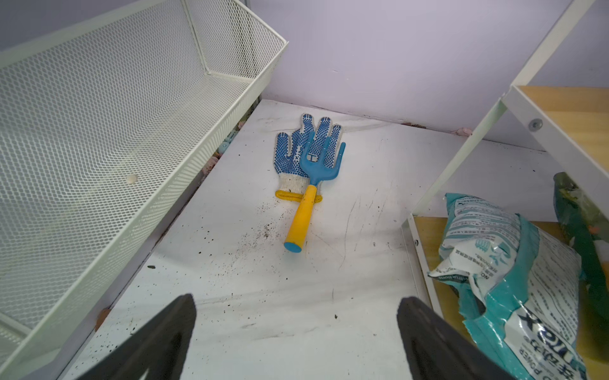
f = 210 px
Query: How far should the hand move laterally to line up with the teal-and-white bag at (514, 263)?
Result: right by 0.172 m
Query: How far should the hand move laterally to line up with the yellow handle?
Result: right by 0.006 m
Query: How far should the hand move laterally to line up with the blue-dotted work glove?
Result: left by 0.019 m
Query: How far forward is the blue-dotted work glove, measured from the fingertips along where the gripper points?
Result: 0.324 m
Query: What is the depth gap between the gripper fingertips and the yellow handle, along the approach direction only?
Result: 0.201 m
Query: would 0.1 m of forward travel leave the gripper short of the teal-and-white bag
Result: no
